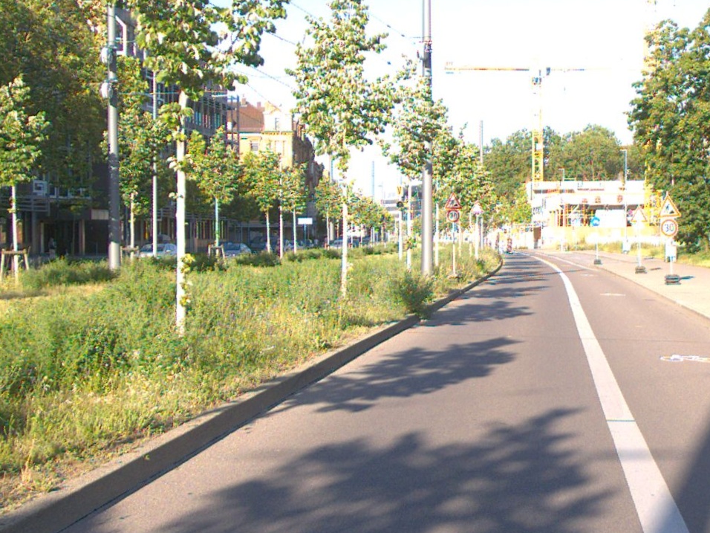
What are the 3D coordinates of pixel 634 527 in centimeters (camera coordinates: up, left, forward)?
(-136, -153, 647)

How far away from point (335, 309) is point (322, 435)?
815 centimetres

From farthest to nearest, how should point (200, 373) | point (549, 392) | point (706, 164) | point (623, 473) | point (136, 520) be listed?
point (706, 164) → point (549, 392) → point (200, 373) → point (623, 473) → point (136, 520)

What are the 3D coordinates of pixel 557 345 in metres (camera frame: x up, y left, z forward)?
(-1.11, -2.96, 17.37)

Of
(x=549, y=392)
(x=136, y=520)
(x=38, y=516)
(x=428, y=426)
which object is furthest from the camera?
(x=549, y=392)

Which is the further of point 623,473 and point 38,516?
point 623,473

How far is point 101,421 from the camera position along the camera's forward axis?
28.8 feet

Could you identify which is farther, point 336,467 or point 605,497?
point 336,467

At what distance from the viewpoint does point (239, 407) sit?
9984mm

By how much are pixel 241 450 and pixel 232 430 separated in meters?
0.78

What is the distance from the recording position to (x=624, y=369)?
1428 cm

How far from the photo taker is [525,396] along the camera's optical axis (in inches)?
463

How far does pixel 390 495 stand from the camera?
7.32 m

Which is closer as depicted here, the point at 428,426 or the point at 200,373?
the point at 428,426

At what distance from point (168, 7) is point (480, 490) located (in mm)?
7480

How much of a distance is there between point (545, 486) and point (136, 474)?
2547 millimetres

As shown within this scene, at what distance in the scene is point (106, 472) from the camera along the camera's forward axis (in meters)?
7.25

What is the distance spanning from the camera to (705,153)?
72.2m

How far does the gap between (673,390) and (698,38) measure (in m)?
59.8

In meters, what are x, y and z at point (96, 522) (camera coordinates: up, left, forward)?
(-1.31, 1.38, 6.69)

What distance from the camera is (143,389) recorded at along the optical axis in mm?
10723

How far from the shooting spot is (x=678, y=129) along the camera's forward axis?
222 ft

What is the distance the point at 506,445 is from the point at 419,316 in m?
13.4
